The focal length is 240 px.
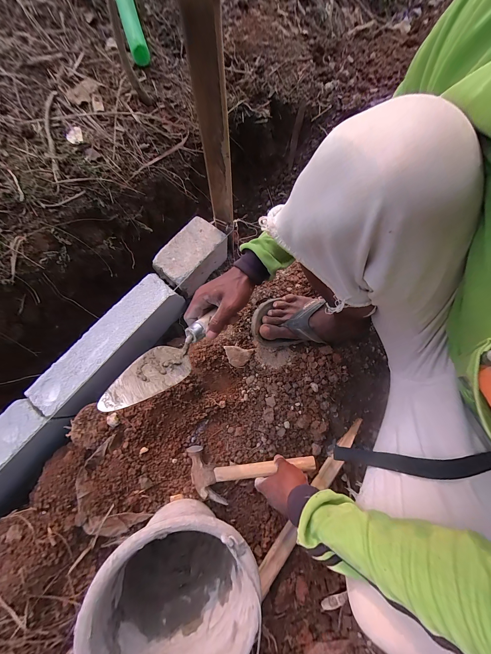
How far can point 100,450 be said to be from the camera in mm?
480

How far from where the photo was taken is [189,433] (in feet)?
1.75

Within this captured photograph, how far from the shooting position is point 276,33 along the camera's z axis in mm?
674

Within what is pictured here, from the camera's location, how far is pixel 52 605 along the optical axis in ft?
1.47

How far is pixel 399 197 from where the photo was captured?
0.507ft

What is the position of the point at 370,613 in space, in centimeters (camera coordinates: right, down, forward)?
(15.3, 35.2, 29.7)

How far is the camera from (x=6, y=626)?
0.42 meters

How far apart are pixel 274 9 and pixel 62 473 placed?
1331 mm

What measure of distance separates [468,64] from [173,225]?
2.114 ft

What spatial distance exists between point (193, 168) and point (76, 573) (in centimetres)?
91.5

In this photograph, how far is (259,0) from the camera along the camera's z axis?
2.316ft

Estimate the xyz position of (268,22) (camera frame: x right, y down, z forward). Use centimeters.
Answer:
(6.4, -85.7, 67.8)

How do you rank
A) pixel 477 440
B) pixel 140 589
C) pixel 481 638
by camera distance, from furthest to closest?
pixel 140 589 > pixel 477 440 > pixel 481 638

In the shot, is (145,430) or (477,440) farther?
(145,430)

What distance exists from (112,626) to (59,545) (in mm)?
175

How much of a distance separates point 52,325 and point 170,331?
0.27m

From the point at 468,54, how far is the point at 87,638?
0.73 metres

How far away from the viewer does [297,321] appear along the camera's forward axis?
1.685ft

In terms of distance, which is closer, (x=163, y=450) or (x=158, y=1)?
(x=163, y=450)

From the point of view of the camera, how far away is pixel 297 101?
2.175ft

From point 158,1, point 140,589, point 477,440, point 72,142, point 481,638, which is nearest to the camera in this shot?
point 481,638

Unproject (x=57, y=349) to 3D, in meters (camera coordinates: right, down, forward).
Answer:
(-0.496, 0.058, 0.636)

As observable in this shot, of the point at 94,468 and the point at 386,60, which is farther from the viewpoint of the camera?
the point at 386,60
